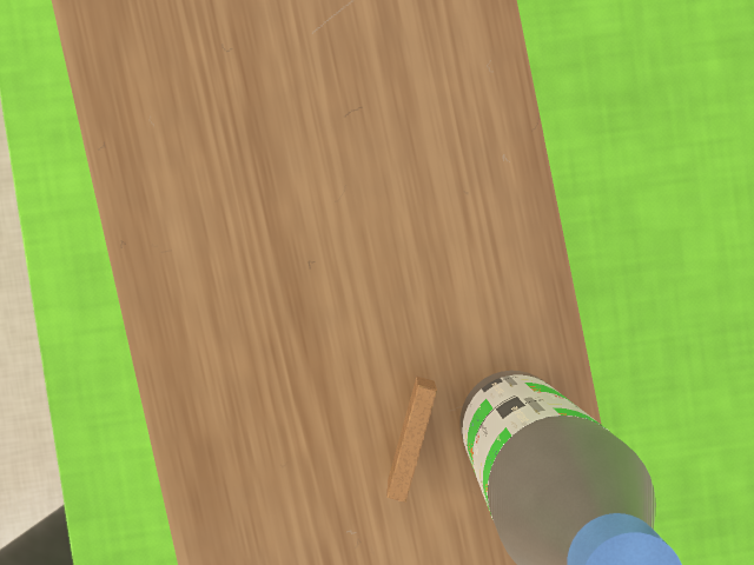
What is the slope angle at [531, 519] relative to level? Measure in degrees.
64 degrees.
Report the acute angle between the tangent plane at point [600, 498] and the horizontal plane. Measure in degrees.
64 degrees.
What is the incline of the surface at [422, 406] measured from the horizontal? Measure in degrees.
0 degrees.
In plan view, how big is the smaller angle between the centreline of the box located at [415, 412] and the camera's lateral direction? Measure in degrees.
75 degrees.
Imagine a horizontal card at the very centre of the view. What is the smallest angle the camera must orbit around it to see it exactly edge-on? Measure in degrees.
88 degrees.
